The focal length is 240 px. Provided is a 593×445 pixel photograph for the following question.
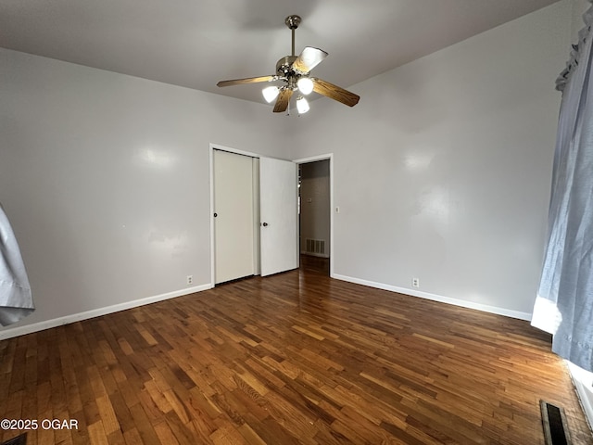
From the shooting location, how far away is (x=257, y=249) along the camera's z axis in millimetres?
4418

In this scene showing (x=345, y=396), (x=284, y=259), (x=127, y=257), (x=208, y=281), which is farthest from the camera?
(x=284, y=259)

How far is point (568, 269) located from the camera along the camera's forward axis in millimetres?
946

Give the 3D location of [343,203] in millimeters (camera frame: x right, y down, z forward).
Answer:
(780, -317, 3973)

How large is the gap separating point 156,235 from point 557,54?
190 inches

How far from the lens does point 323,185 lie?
6.02 meters

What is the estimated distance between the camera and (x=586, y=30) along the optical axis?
1350mm

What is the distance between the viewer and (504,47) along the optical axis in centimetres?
249

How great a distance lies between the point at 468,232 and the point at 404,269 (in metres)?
0.91

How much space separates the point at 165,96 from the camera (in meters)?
3.27

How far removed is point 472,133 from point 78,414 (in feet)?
13.7

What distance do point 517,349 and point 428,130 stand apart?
8.13ft

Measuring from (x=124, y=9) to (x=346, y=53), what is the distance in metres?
2.20

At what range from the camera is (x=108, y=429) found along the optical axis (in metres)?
1.32

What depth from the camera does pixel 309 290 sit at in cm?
357

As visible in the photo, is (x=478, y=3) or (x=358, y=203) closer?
(x=478, y=3)

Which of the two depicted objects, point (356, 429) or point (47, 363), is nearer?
point (356, 429)

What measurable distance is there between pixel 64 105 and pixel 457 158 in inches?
178

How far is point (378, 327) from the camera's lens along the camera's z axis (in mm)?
2412

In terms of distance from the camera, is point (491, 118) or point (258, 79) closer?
point (258, 79)

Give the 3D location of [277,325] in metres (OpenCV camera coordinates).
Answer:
(-0.20, 1.07, 2.48)

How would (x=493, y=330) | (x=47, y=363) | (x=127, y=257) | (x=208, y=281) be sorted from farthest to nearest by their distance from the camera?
(x=208, y=281)
(x=127, y=257)
(x=493, y=330)
(x=47, y=363)

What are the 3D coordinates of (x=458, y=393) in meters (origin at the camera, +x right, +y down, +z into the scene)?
(1.05, 1.11, 1.54)
